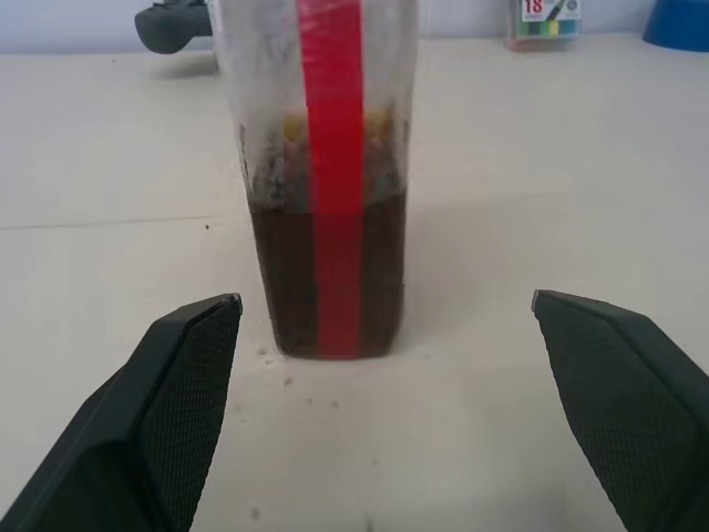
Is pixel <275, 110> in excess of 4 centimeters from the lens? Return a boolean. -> true
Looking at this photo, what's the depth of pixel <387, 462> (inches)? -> approx. 4.3 inches
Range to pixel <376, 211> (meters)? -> approx. 0.113 meters
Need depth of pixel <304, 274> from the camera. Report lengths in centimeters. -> approx. 12.2 centimeters
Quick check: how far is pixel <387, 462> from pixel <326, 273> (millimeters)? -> approx. 52 millimeters
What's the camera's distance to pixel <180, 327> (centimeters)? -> approx. 7.5 centimeters
